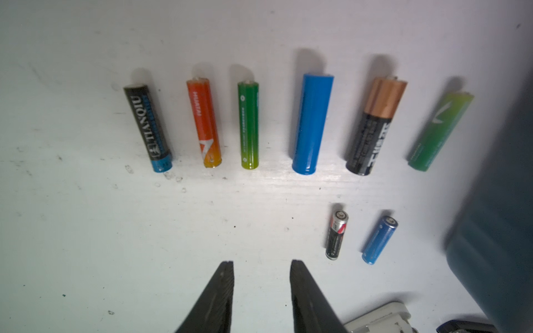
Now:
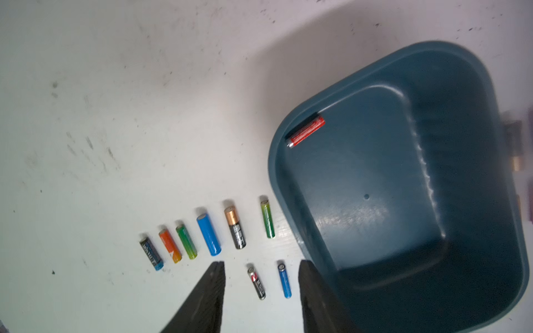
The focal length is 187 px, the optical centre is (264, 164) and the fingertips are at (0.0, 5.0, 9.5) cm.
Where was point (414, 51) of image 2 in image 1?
out of view
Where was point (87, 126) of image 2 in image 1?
out of view
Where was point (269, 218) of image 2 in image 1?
[446, 133]
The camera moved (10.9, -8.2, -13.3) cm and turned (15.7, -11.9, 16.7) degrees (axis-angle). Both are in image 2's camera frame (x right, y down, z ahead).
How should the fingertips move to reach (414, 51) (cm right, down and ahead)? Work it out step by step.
Match in image 1: out of view, so can't triangulate
Estimated depth ≈ 12.5 cm
Right of the camera ≈ 10.0 cm
Down from the camera ≈ -7.1 cm
From the fingertips = (right, down, depth) − fingertips = (10.0, -7.1, 12.5) − (0.0, 5.0, 9.5) = (10.0, -12.1, 3.0) cm
If I closed now, would that point be between the fingertips? no
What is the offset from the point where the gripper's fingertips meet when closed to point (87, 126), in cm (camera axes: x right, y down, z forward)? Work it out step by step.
Match in image 1: out of view, so can't triangulate
Estimated depth ≈ 21.1 cm
Right of the camera ≈ -20.1 cm
Down from the camera ≈ -4.0 cm
From the fingertips = (right, down, depth) − fingertips = (-20.1, -4.0, 21.1) − (0.0, 5.0, 9.5) = (-20.1, -9.0, 11.6) cm
If I closed now, would that point be between the fingertips? no
